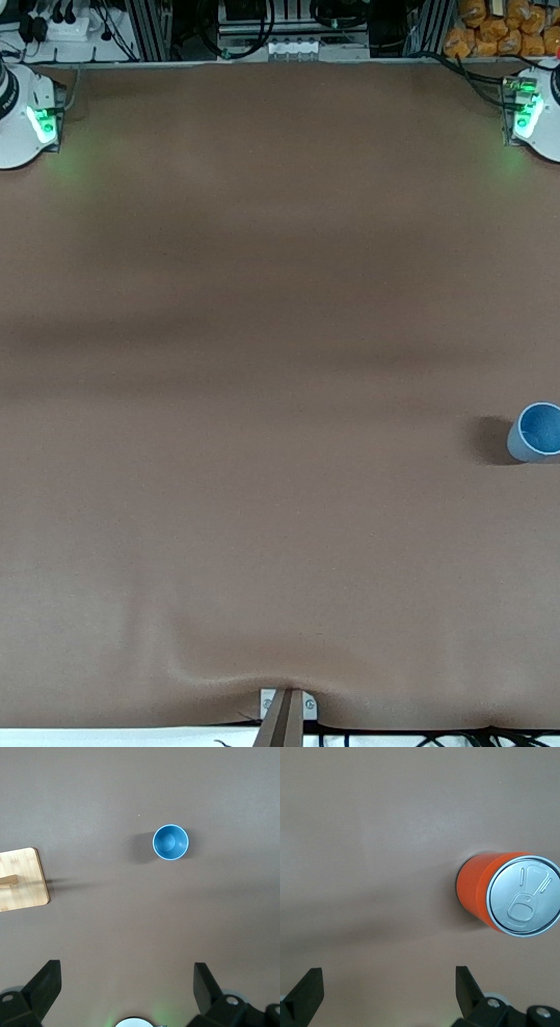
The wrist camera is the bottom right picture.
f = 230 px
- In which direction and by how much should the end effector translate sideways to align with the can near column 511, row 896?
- Right: 22.3cm.
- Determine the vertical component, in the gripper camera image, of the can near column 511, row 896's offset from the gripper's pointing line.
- Up: 1.0cm.
